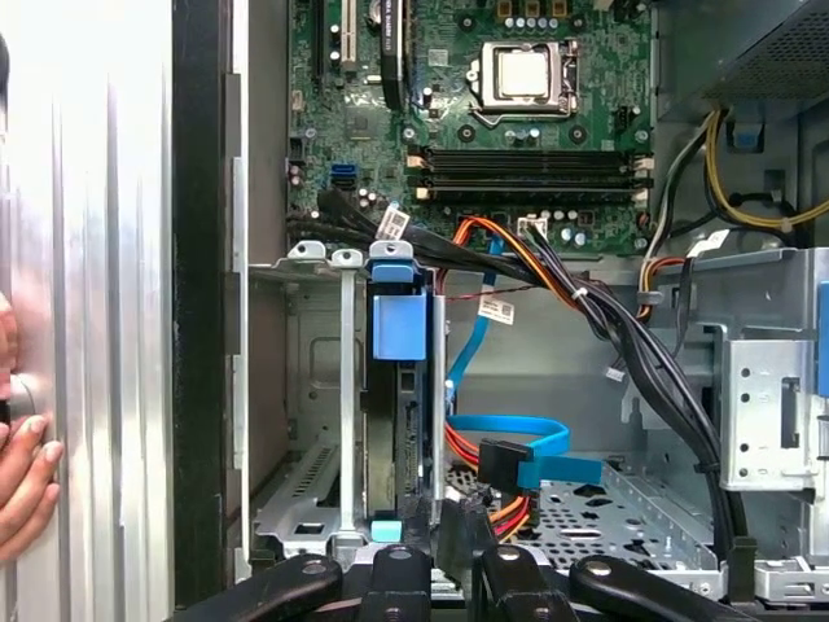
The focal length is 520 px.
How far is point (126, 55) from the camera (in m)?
0.363
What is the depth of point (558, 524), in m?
0.266
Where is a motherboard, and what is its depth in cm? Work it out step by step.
Location: (501, 110)
Opposite edges: (290, 127), (650, 127)
Span in pixels = 650 − 290 = 360 px
Real span ≈ 24.3 cm
Distance = focal length × real span / span in pixels = 520 × 24.3 / 360 = 35.1 cm
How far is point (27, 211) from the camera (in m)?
0.367
